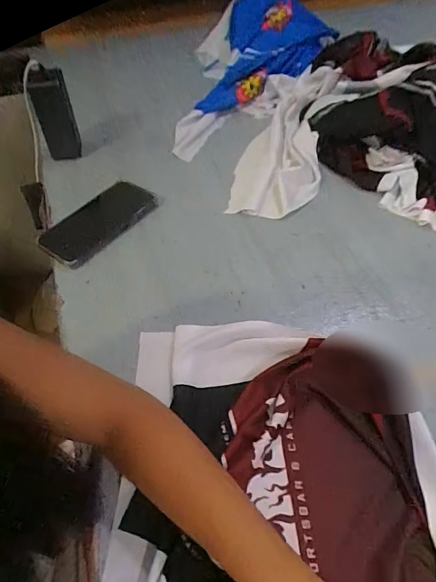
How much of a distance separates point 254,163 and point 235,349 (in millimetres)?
363

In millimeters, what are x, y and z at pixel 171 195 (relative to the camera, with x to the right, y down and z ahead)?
(-74, -153, 664)

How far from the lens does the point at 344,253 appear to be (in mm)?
560

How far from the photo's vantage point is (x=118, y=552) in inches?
13.53

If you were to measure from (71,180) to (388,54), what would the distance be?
2.056ft

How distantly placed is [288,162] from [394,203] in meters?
0.180

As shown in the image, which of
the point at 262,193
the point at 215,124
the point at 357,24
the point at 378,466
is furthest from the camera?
the point at 357,24

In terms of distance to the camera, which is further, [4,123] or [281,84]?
[281,84]

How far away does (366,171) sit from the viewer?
0.681 m

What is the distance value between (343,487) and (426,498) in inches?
2.70

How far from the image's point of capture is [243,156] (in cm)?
71.1

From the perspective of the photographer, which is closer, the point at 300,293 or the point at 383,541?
the point at 383,541

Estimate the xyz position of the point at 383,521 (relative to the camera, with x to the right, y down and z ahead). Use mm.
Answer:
(142, 197, 354)

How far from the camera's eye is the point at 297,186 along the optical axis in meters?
0.636

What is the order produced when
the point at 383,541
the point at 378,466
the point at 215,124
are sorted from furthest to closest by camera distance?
the point at 215,124
the point at 378,466
the point at 383,541

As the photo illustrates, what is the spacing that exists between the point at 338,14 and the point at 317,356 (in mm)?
1291

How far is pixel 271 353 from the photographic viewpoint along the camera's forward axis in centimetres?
45.3

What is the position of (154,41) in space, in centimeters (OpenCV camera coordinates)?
(-14.9, -58.2, 96.3)

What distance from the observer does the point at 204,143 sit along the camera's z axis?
2.508ft

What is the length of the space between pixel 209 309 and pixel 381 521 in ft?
0.911

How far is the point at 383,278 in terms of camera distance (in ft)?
1.693

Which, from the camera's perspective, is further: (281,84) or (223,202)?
(281,84)

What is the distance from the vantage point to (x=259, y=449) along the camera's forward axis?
0.378 m
